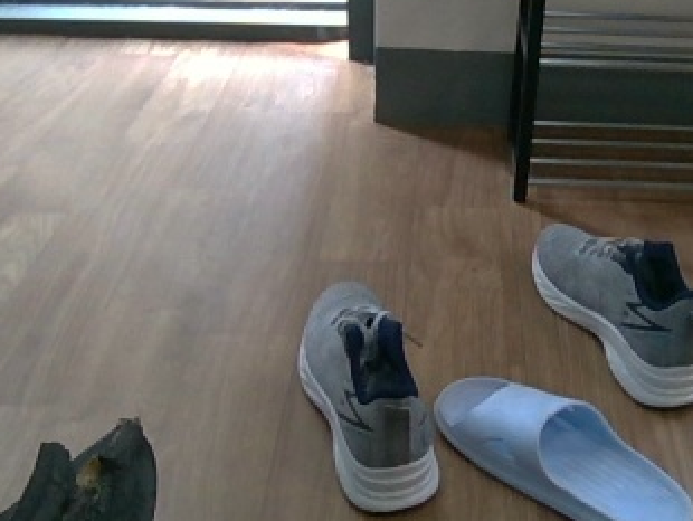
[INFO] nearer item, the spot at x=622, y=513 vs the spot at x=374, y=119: spot at x=622, y=513
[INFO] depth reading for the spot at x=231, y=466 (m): 0.8
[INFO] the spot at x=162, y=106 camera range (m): 1.4
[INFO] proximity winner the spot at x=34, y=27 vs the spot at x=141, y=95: spot at x=141, y=95
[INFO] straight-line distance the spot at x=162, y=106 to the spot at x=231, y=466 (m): 0.8
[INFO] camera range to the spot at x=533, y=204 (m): 1.1
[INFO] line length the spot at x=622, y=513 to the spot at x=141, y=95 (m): 1.1
